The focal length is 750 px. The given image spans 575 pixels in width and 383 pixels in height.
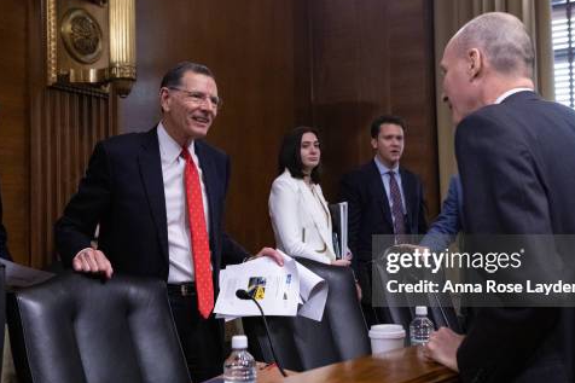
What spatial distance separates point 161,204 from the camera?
2321mm

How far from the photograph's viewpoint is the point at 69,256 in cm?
203

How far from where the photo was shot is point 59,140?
3530mm

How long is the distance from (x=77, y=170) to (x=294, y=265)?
190cm

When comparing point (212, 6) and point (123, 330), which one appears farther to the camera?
point (212, 6)

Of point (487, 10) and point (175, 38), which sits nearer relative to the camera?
point (175, 38)

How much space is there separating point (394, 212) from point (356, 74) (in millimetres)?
1714

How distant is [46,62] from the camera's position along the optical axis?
3.46 metres

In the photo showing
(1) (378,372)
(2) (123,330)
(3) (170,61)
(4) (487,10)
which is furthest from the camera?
(4) (487,10)

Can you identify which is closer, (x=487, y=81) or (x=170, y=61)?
(x=487, y=81)

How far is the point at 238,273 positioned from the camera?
2.08m

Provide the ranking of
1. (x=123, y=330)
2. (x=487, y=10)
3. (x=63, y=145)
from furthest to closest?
(x=487, y=10) → (x=63, y=145) → (x=123, y=330)

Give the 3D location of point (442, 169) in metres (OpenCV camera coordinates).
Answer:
(1.12, -0.16, 5.37)

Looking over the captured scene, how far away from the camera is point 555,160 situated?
1.28 metres

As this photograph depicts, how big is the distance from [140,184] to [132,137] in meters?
0.18

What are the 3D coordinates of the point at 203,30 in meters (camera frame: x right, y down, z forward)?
(-0.53, -1.02, 4.75)

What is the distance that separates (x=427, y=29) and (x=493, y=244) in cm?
444

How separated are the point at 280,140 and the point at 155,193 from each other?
314cm

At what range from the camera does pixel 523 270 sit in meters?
1.21

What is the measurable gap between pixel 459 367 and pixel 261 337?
73 centimetres

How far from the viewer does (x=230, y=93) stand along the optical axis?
16.3ft

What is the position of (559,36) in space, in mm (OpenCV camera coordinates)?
(2015, -1144, 5483)

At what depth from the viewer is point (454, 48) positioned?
1.55 metres
